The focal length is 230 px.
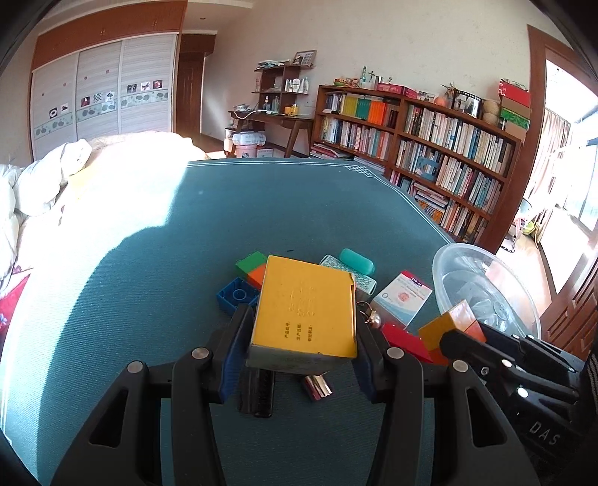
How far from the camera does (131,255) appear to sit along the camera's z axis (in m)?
0.25

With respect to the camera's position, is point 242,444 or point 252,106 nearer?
point 242,444

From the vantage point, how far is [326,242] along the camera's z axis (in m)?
0.32

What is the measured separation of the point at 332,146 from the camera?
1736 millimetres

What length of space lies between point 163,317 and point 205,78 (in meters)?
5.45

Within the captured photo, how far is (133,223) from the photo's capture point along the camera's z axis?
299 millimetres

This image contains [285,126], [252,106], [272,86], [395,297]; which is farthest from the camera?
[252,106]

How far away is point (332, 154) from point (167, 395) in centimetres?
191.7

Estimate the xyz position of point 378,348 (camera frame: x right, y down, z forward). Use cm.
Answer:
(3.2, 3.8, 7.9)

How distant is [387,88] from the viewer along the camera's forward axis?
1134 millimetres

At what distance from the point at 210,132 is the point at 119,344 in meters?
4.82

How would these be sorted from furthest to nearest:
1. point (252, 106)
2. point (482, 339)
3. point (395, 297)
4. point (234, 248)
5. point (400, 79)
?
point (252, 106) > point (400, 79) > point (234, 248) > point (395, 297) > point (482, 339)

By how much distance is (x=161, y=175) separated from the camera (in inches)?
17.56

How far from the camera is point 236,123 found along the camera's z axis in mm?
2527

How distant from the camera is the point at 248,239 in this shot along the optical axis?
0.987 ft

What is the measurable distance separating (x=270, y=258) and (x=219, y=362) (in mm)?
50

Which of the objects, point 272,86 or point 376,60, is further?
point 272,86

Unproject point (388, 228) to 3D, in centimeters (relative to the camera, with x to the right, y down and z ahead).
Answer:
(15.8, -3.5, 36.5)

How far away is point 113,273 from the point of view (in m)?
0.22

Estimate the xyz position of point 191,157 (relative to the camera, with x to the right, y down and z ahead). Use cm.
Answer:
(-38.8, -34.8, 75.3)

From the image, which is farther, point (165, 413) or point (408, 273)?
point (408, 273)

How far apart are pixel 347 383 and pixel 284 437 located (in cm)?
7.0
